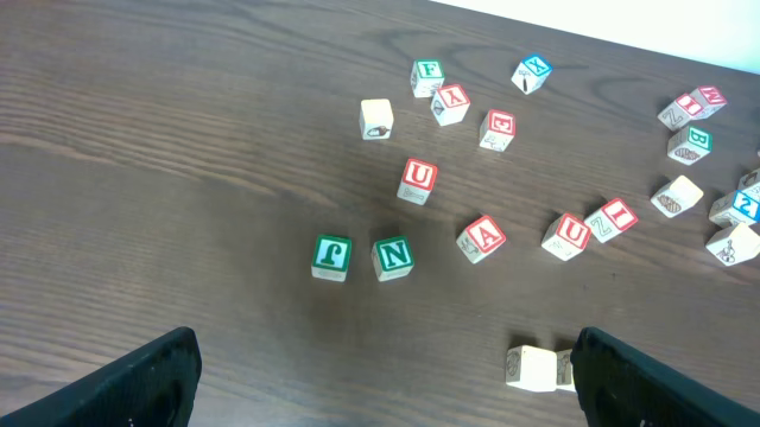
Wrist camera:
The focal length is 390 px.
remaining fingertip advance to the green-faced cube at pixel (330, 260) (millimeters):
206
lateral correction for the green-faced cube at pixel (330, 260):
left
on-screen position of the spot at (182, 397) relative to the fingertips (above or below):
below
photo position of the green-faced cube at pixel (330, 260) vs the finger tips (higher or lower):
higher
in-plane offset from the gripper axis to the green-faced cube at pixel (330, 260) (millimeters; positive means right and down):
[-44, 107]
